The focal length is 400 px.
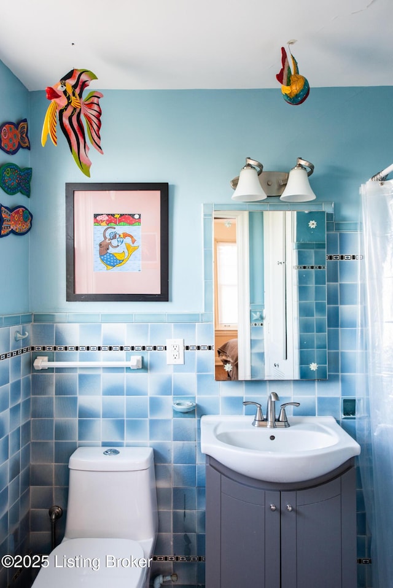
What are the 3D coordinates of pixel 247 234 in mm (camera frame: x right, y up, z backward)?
(231, 273, -1803)

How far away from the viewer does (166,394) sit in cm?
183

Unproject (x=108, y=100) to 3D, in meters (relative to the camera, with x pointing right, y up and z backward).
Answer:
(-0.41, 0.90, -1.84)

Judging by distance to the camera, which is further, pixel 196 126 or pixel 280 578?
pixel 196 126

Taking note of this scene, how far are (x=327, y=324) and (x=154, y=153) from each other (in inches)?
44.6

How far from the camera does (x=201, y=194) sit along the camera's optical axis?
184 centimetres

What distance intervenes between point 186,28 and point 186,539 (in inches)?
83.6

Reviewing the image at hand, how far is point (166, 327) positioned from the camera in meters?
1.84

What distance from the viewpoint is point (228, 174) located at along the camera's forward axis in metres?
1.84

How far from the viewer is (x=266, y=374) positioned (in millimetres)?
1801

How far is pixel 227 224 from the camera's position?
71.1 inches

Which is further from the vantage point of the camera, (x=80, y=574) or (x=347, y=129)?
(x=347, y=129)

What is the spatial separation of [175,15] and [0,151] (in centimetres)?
86

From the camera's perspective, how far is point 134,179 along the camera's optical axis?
1836 millimetres

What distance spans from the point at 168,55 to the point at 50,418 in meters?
1.66

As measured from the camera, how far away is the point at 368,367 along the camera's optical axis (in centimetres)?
164

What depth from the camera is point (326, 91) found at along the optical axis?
1.84m

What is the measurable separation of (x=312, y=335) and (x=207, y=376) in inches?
20.3

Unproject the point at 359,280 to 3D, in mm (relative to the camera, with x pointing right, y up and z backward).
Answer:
(706, 60, -1712)

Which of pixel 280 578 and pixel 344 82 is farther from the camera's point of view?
pixel 344 82

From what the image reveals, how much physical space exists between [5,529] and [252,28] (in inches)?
85.3
